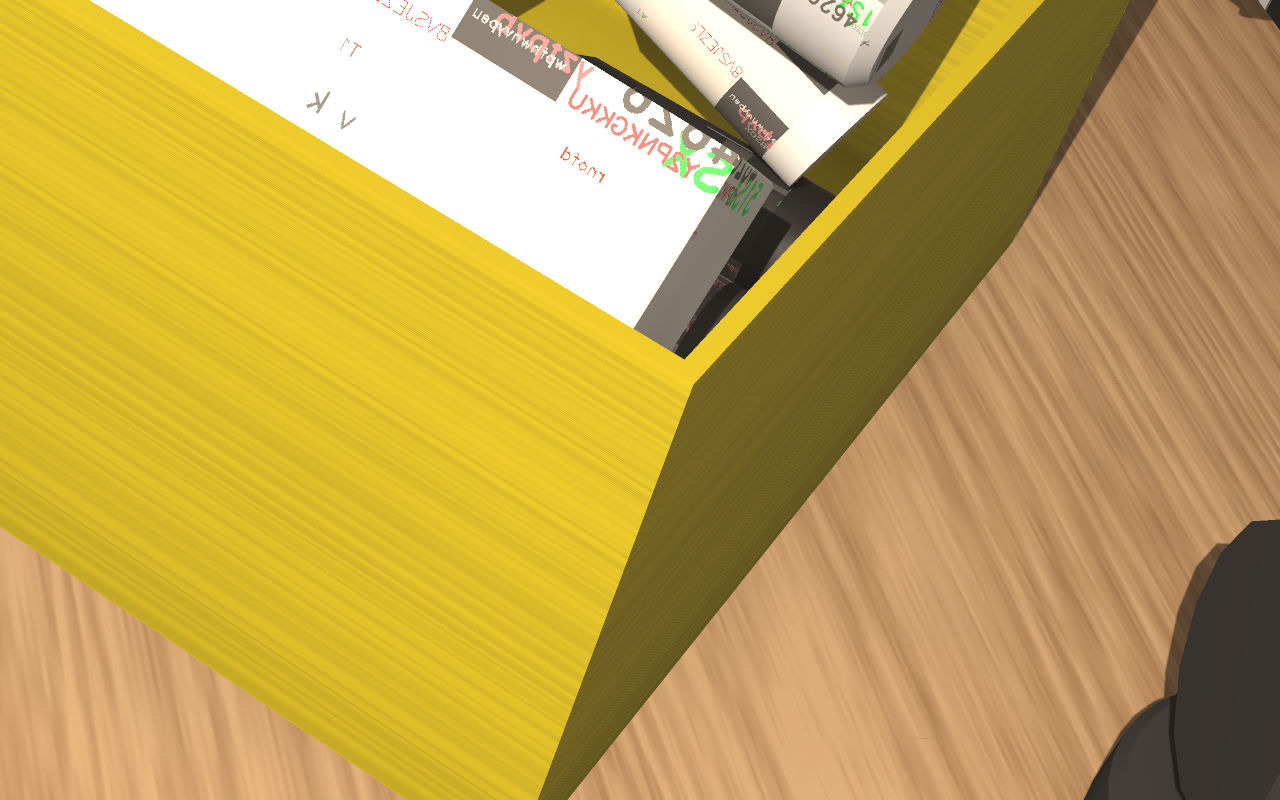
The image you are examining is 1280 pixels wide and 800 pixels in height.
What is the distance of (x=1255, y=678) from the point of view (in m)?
0.68

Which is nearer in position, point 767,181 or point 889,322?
point 767,181

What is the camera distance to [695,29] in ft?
2.77

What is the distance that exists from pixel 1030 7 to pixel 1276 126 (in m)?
0.43

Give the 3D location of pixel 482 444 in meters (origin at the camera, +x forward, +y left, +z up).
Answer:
(0.612, 0.042, -0.012)

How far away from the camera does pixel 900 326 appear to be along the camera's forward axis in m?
0.82

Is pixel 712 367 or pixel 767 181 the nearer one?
pixel 712 367

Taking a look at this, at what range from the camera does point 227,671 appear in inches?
28.90

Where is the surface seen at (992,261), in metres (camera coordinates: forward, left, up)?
(0.962, -0.147, 0.058)

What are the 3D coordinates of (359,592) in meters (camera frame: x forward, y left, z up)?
(0.675, 0.082, -0.056)

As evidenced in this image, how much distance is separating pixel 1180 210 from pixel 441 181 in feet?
1.48

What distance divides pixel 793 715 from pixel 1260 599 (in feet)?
0.55

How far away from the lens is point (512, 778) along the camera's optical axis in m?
0.69

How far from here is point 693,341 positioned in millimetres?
822

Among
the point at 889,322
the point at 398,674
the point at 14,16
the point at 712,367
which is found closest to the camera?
the point at 712,367

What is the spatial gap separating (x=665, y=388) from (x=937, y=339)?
38.5 cm

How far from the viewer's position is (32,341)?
2.265 feet

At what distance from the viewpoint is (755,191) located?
73.2cm

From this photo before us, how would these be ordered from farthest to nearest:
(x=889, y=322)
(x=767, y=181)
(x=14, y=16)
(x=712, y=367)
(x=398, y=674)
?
(x=889, y=322) → (x=767, y=181) → (x=398, y=674) → (x=14, y=16) → (x=712, y=367)

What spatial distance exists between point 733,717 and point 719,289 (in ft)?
0.52

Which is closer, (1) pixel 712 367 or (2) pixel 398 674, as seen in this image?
(1) pixel 712 367

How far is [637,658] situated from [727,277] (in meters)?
0.21

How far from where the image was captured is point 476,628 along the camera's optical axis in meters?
0.66
